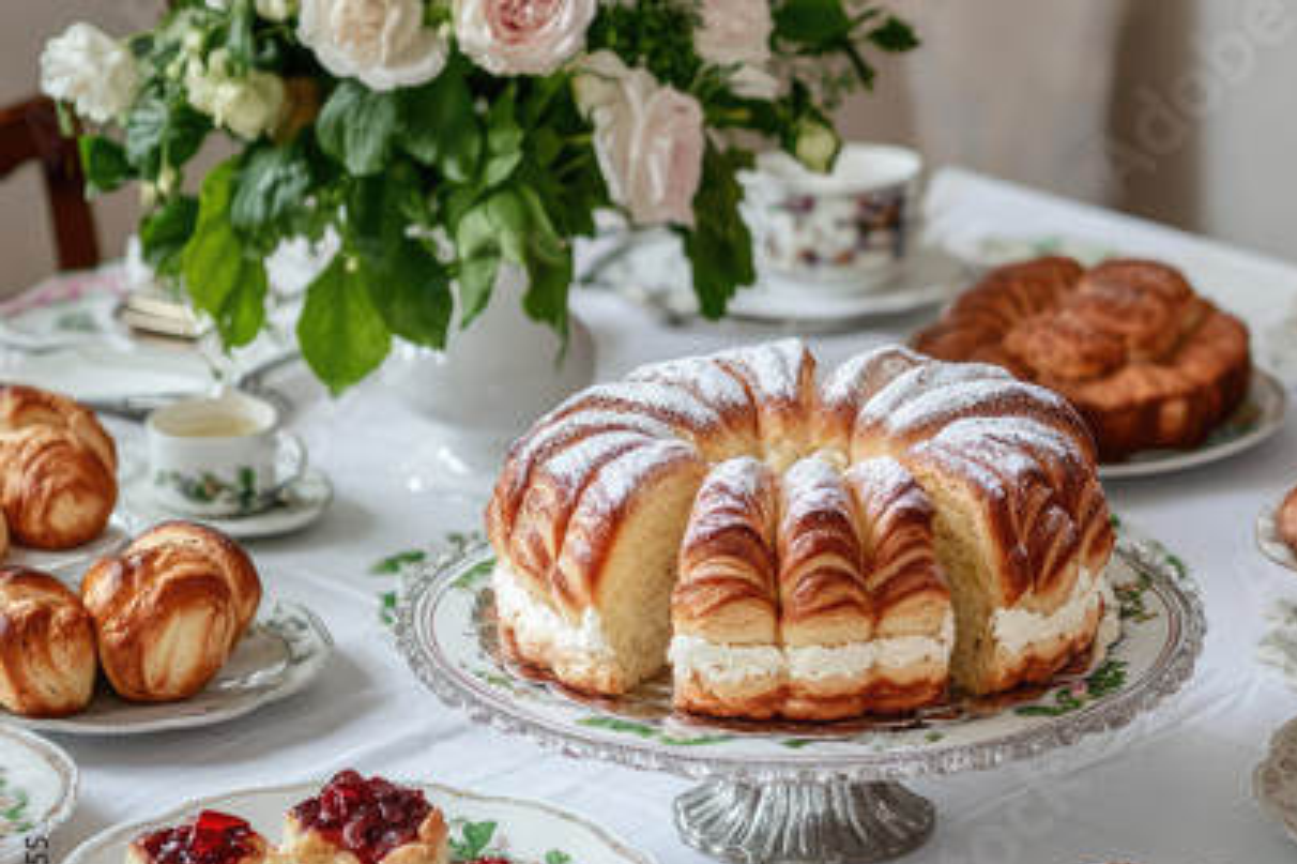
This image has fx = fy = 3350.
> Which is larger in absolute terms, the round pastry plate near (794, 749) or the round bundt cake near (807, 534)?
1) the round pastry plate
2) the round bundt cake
1
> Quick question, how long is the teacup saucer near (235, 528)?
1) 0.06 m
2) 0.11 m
2
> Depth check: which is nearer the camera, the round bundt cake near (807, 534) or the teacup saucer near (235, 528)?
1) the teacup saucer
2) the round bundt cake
2
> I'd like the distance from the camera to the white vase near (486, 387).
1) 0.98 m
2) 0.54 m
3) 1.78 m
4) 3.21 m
3
